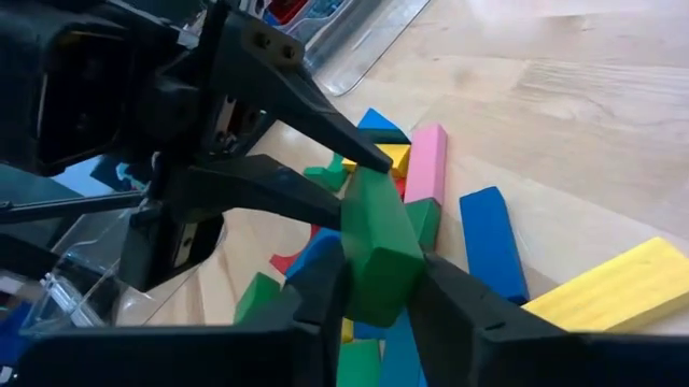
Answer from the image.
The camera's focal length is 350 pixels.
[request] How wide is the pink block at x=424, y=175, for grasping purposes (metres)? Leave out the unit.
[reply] 0.027
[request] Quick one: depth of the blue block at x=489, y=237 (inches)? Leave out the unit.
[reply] 7.7
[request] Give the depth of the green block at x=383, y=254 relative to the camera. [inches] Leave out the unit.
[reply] 3.4
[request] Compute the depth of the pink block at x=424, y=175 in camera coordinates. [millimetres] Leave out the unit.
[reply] 256
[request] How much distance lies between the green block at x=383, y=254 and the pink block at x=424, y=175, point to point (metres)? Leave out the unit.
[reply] 0.179
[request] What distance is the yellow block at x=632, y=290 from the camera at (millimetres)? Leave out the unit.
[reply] 140
